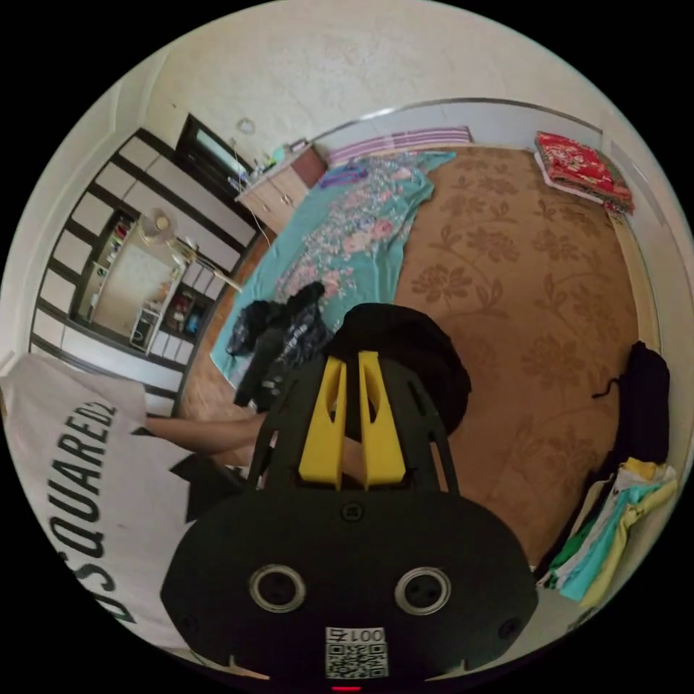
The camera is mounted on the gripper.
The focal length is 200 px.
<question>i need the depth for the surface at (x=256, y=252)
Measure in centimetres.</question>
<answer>about 280.6 cm</answer>
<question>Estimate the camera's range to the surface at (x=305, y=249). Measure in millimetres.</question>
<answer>about 1026 mm</answer>
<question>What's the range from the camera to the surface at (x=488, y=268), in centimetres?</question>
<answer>about 51.6 cm</answer>
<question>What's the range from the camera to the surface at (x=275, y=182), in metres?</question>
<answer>about 1.393 m</answer>
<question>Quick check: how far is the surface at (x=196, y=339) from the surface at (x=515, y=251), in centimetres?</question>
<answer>about 369.2 cm</answer>
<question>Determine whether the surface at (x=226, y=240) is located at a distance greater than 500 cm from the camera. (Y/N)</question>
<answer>N</answer>
